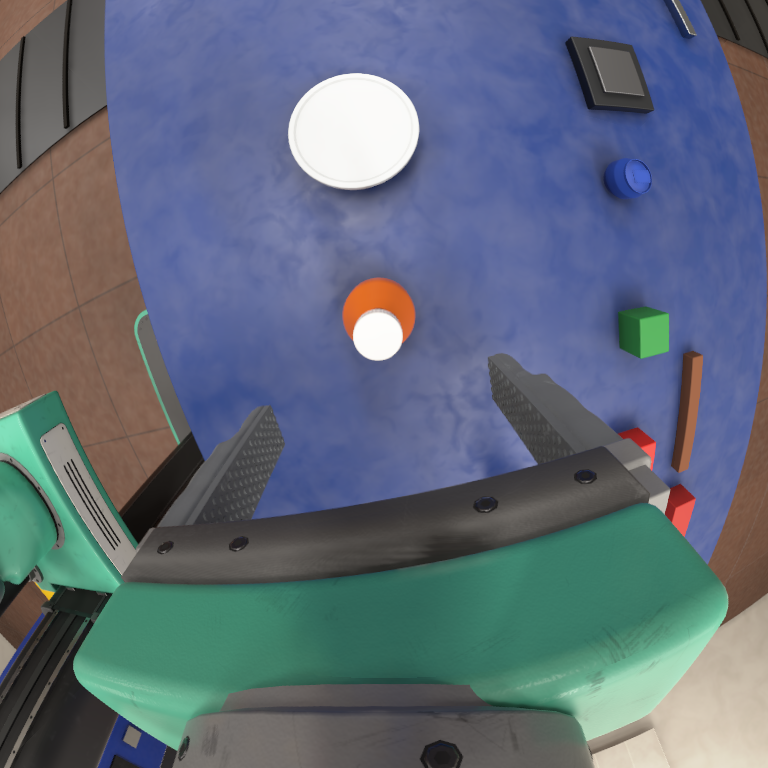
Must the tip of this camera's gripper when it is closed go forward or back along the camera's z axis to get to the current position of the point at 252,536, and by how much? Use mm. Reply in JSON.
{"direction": "back", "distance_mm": 115}

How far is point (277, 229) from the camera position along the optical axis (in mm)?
338

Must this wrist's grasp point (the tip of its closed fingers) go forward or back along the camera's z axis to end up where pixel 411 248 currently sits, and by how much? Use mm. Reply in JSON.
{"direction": "forward", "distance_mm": 161}

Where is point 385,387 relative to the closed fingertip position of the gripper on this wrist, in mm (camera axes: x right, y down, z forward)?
(3, -6, 210)

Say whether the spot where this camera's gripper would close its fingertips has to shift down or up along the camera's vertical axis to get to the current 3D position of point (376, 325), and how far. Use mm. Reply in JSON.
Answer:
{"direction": "up", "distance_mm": 49}

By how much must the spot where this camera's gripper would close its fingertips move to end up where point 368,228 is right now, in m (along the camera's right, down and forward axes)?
(-0.014, -0.159, 0.154)

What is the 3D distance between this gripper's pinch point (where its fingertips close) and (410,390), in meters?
0.213

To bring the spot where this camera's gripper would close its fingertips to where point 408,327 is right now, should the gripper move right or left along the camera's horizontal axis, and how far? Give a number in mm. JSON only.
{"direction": "right", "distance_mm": 22}

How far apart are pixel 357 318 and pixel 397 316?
0.103 ft

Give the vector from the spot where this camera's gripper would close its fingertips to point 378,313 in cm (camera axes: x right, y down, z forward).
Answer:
(-0.3, -5.6, 6.2)

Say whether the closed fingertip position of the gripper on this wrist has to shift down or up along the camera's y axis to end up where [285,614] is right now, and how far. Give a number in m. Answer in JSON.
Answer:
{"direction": "down", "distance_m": 0.027}

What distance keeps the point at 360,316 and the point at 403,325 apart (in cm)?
4.7

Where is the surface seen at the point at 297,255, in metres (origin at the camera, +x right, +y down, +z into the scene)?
(-0.085, -0.127, 0.347)

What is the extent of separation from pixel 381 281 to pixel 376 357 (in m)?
0.093

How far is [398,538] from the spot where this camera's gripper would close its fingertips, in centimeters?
12.4

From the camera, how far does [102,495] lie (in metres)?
0.399

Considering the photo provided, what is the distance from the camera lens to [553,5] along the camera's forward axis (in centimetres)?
23.8

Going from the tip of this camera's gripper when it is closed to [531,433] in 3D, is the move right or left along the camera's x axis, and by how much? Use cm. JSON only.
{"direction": "right", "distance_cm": 5.5}

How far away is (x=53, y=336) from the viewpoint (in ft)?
3.949

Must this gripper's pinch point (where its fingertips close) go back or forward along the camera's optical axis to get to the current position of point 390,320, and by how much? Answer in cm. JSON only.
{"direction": "forward", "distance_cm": 6.4}
